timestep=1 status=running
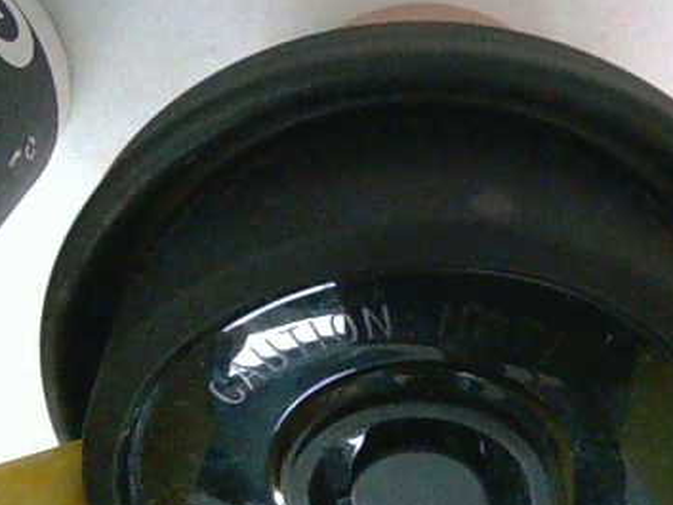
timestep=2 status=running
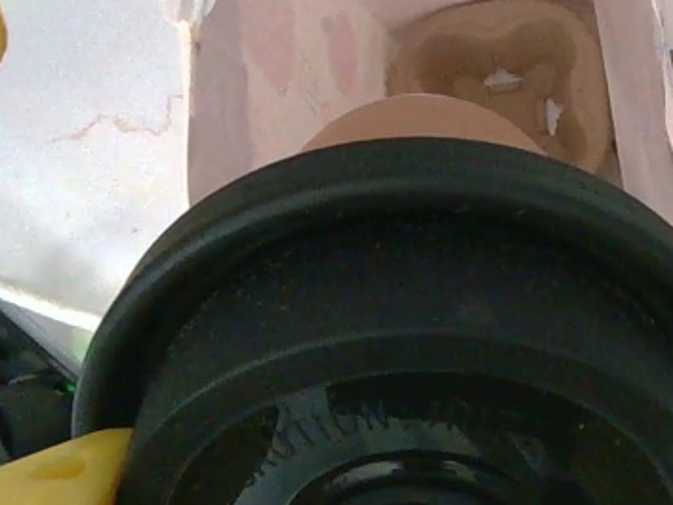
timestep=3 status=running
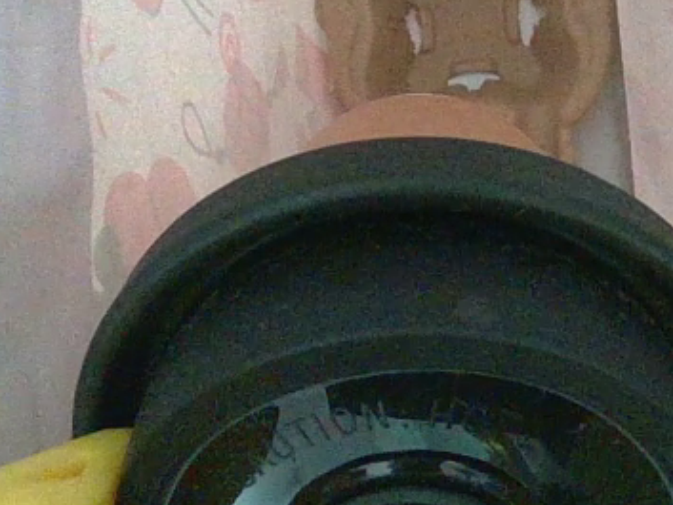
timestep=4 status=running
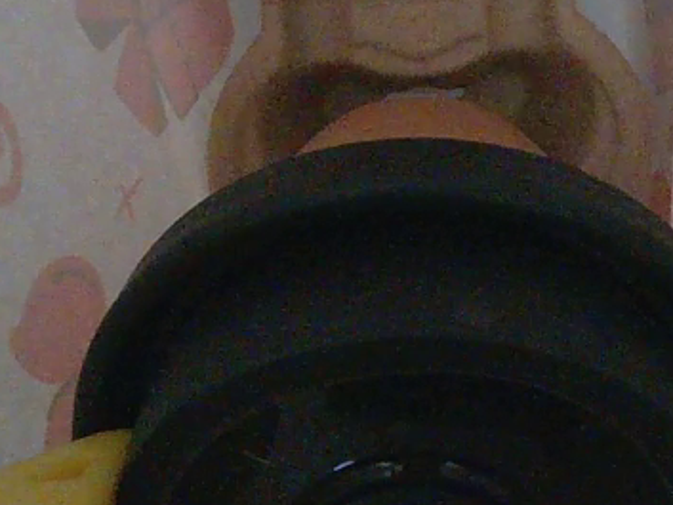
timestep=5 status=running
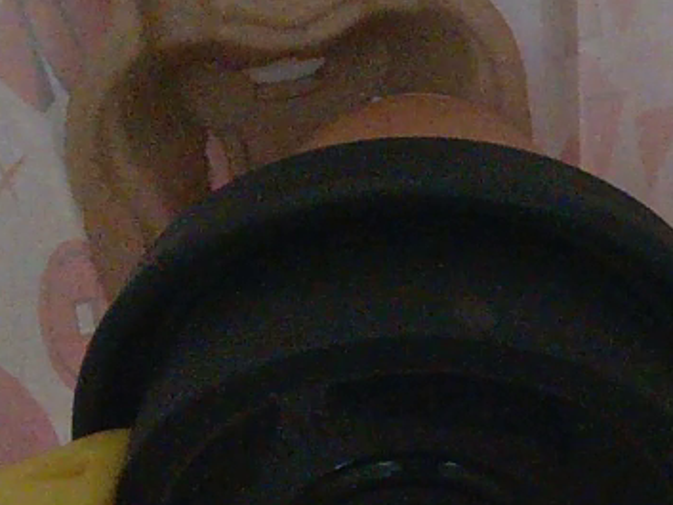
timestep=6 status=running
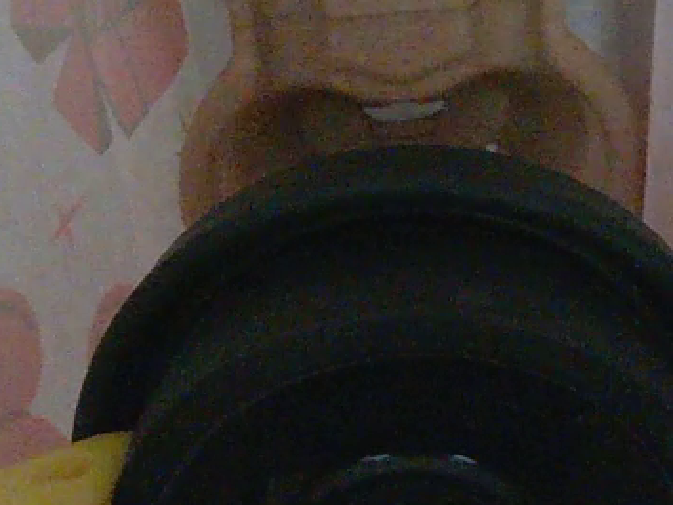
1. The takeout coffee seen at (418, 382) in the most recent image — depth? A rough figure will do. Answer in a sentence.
It's about 0.07 m away.
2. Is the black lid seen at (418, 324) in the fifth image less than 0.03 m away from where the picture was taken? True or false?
False.
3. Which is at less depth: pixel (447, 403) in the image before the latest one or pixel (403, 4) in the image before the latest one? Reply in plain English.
Looks like pixel (447, 403) in the image before the latest one.
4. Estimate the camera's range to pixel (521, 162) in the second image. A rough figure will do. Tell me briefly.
Roughly 0.08 m.
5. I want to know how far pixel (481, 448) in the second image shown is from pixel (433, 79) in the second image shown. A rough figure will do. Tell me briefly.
roughly 0.34 m
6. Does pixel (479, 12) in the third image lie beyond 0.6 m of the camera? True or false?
False.
